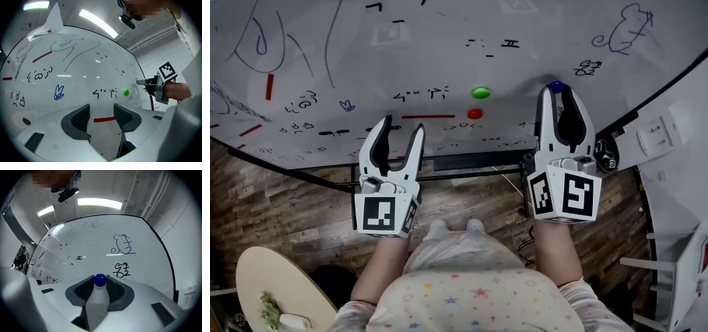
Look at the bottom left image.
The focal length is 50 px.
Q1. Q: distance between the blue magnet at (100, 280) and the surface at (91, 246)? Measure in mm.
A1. 123

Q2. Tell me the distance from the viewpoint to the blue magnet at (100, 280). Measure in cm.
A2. 10.3

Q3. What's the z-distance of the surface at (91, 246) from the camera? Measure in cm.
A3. 18.4

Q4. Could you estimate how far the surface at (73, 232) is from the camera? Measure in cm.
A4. 26.1

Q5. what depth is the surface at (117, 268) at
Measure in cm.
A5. 13.1

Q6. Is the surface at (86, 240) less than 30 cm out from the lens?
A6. yes

